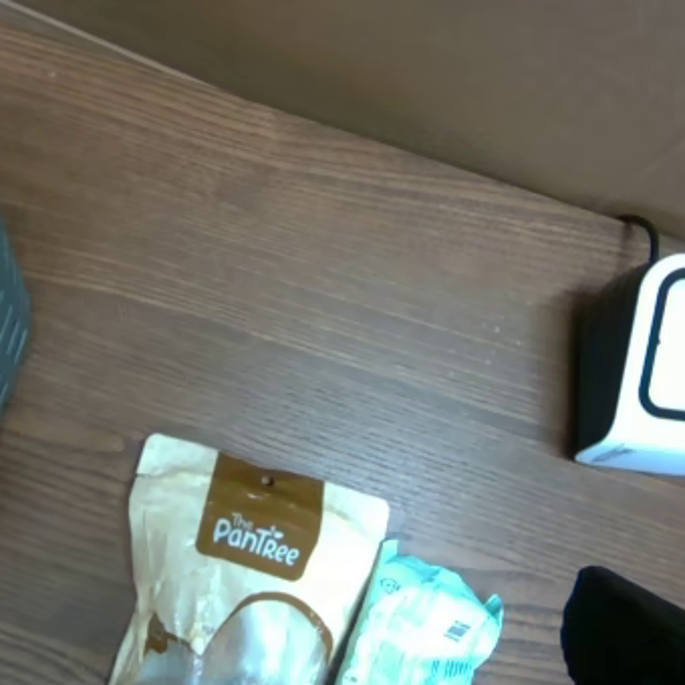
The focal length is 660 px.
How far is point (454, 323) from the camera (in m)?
0.44
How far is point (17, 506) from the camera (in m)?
0.40
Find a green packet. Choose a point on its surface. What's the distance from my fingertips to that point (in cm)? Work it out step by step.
Where the fingertips would meet: at (241, 596), depth ≈ 9.5 cm
Green packet: at (428, 631), depth ≈ 37.4 cm
Ahead = object depth − fingertip depth = 37.4 − 9.5 = 27.9 cm
Right of the fingertips ≈ 10.4 cm
Down from the fingertips ≈ 11.9 cm
Total distance = √(ahead² + right² + down²) = √(27.9² + 10.4² + 11.9²) = 32.1 cm
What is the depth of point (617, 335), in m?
0.38
